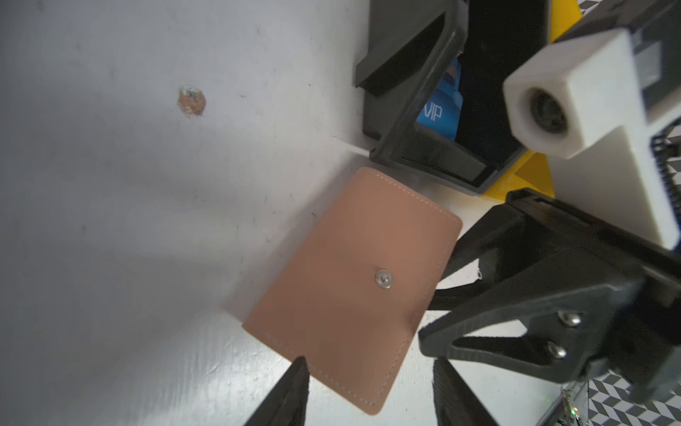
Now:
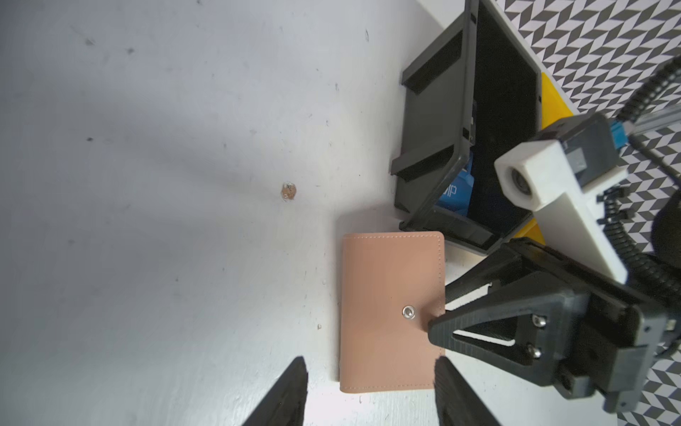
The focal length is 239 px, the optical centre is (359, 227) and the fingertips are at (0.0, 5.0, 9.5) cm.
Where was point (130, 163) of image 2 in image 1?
out of view
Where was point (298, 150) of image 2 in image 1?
[202, 36]
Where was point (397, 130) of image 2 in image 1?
[361, 19]
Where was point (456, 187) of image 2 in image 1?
[441, 108]
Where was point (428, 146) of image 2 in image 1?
[406, 30]
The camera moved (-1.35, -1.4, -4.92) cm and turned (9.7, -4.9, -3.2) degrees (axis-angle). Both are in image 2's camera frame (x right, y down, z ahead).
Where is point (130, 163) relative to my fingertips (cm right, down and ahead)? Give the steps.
Match in image 1: out of view, so can't triangulate
Depth ≈ 12.7 cm
Right of the camera ≈ -12.3 cm
Down from the camera ≈ -3.2 cm
From the fingertips = (right, down, depth) - fingertips = (-12.3, -3.2, 12.7) - (0.0, 5.0, 9.5) = (-12.3, -8.2, 3.2) cm
If I closed now, would that point be between the fingertips? no
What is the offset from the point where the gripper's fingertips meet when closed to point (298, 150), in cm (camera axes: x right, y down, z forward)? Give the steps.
Match in image 1: (202, 36)
Lens distortion: small
Without the rotation = (202, 36) rotated by (-9.7, 4.9, 3.2) degrees = (252, 95)
Shift in y = 95 - 150 = -55 px
Pixels from centre = 95 - 227 = -132 px
Depth = (focal length · move down - pixels from centre · move ahead) / shift = (239 · (-1.4) - (-132) · (-4.92)) / (-55) = (-334.6 - 649.44) / (-55) = -984.04 / (-55) = 17.9 cm
Right of the camera ≈ -4.6 cm
Down from the camera ≈ -5.4 cm
From the fingertips = (right, down, depth) - fingertips = (-4.6, -5.4, 17.9) - (0.0, 5.0, 9.5) = (-4.6, -10.4, 8.4) cm
If I closed now, would that point be between the fingertips? no
